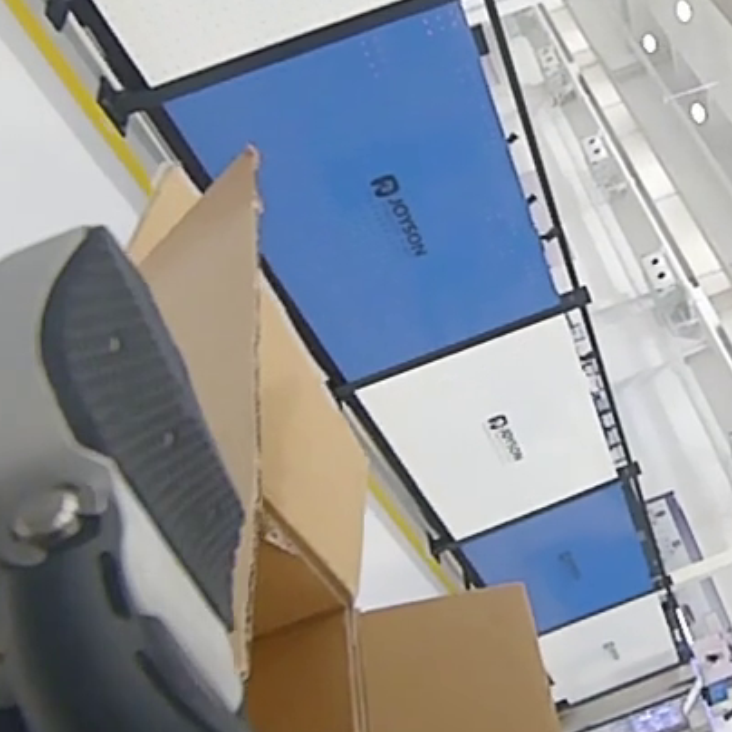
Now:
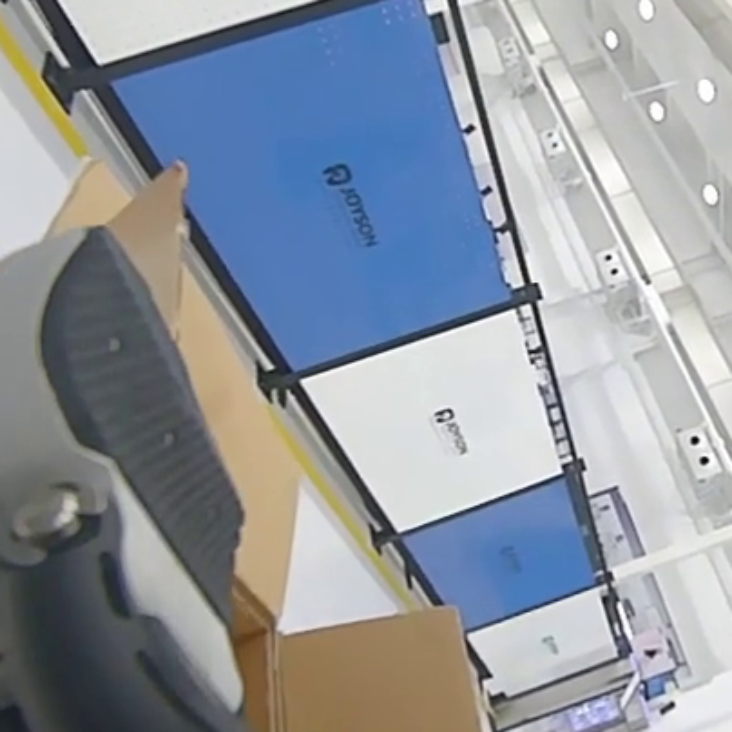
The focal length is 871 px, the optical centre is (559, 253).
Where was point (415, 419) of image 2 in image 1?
[469, 426]
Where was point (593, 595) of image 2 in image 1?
[652, 600]
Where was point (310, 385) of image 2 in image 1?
[365, 394]
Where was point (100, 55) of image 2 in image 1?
[152, 77]
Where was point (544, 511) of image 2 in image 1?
[600, 517]
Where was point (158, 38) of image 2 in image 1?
[207, 58]
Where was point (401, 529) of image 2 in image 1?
[458, 537]
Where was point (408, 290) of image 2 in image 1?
[458, 299]
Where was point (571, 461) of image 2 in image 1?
[626, 465]
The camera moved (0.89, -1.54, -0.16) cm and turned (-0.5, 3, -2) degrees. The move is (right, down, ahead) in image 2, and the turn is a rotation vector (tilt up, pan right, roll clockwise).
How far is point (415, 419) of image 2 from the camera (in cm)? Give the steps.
In image 1: (469, 426)
Lens distortion: small
With the camera's turn undone = (469, 426) rotated by (0.5, -3, 2) degrees = (417, 415)
Shift in y = 415 − 419 = -4 px, too small to triangulate
Depth by eye ≈ 391.7 cm
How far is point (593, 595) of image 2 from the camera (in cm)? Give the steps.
In image 1: (652, 600)
Lens distortion: small
With the camera's turn undone = (652, 600) rotated by (0.5, -3, 2) degrees = (594, 592)
Shift in y = 592 − 595 = -3 px, too small to triangulate
Depth by eye ≈ 539.5 cm
